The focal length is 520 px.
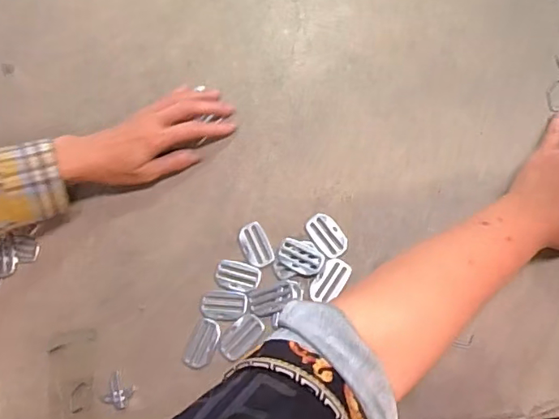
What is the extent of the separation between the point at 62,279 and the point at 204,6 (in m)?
0.35

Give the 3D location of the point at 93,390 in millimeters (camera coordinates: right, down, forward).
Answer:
(-177, 174, 501)

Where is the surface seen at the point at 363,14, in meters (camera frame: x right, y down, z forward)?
(0.092, -0.210, 0.564)

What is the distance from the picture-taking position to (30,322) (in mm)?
531

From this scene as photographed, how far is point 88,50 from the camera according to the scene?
62.4 centimetres

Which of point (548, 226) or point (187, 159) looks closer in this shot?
point (548, 226)

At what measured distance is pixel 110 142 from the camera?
20.96 inches

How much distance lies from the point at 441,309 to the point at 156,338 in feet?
0.93

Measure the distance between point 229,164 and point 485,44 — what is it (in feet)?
0.94

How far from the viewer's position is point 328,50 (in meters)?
0.56

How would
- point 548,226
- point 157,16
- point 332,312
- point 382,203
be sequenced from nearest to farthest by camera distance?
point 332,312 → point 548,226 → point 382,203 → point 157,16

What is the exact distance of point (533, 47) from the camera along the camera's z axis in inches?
20.04

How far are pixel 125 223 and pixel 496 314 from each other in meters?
0.37

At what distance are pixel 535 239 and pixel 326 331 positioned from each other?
0.20m

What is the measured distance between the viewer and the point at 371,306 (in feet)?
1.04

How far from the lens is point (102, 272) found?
20.91 inches

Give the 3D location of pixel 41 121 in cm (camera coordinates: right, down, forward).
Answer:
(-27.1, -10.0, 61.0)

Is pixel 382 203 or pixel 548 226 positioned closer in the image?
pixel 548 226

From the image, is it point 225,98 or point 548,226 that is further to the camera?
point 225,98

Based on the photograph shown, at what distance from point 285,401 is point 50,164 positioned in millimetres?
366

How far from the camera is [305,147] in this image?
534 mm

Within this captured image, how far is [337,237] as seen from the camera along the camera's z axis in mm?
494

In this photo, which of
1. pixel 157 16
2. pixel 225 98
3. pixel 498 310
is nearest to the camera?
pixel 498 310
